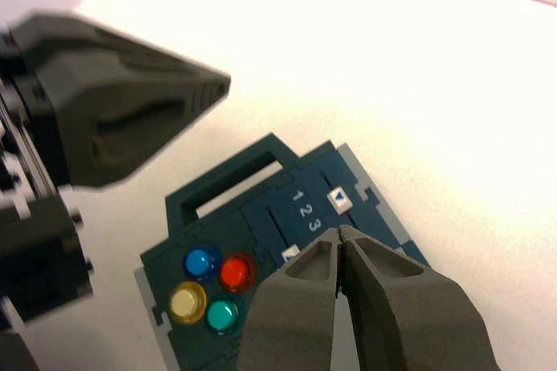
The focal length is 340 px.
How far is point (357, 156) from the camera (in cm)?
39.0
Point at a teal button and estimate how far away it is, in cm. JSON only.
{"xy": [221, 317], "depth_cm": 27.0}
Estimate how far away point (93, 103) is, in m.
0.121
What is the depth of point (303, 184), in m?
0.298
